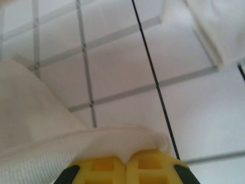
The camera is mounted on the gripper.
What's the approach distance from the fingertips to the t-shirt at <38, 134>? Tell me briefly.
Roughly 0.111 m.

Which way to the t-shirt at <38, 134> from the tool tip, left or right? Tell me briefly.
Looks like left.

